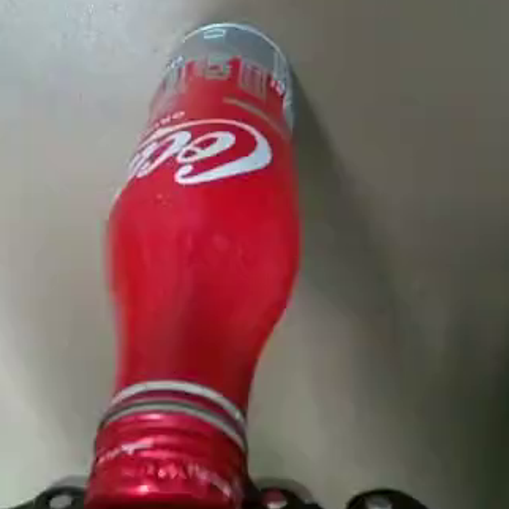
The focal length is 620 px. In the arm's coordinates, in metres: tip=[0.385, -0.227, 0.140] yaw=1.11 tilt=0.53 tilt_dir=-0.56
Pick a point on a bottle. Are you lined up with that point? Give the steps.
Bottle: at (203, 229)
Going straight down, the gripper lands at: (230, 168)
Offset right in the image ≈ 0.002 m
Offset up in the image ≈ 0.056 m, after correcting for the viewing angle (in raw pixels, the point is below the landing spot)
Image right, in the arm's axes = (cos(yaw), sin(yaw)) = (cos(1.11), sin(1.11)) = (0.445, 0.896)
Image up, in the arm's axes = (-sin(yaw), cos(yaw)) = (-0.896, 0.445)
Move = offset right × image right + offset up × image up = 0.002 × (0.445, 0.896) + 0.056 × (-0.896, 0.445) = (-0.049, 0.027) m
New position = tip + move = (0.385, -0.227) + (-0.049, 0.027) = (0.336, -0.200) m
Length of the move = √((-0.049)² + 0.027²) = 0.056 m
Lined up (within 0.02 m)? 0.056 ≥ 0.02, so no
